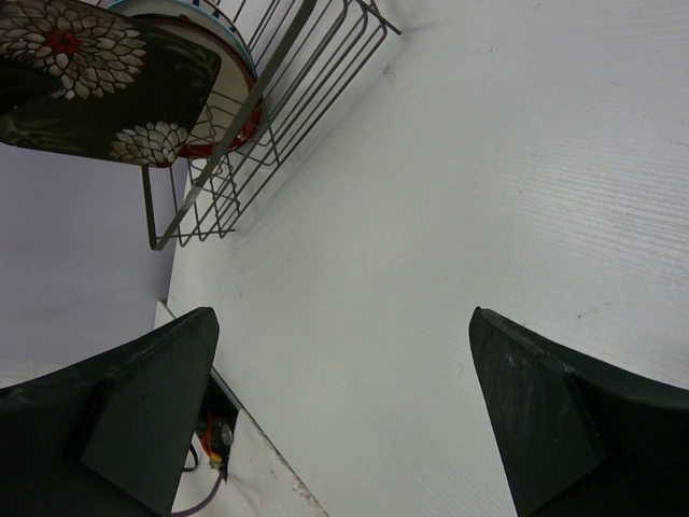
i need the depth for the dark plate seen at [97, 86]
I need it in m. Roughly 0.435 m.
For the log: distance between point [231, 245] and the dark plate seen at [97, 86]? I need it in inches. ~10.5 in
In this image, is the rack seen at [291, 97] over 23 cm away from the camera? Yes.
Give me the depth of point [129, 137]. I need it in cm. I'd say 49.5 cm.
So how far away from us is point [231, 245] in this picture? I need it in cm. Somewhere near 62.7 cm.
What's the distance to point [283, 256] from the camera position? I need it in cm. Roughly 51.7 cm.
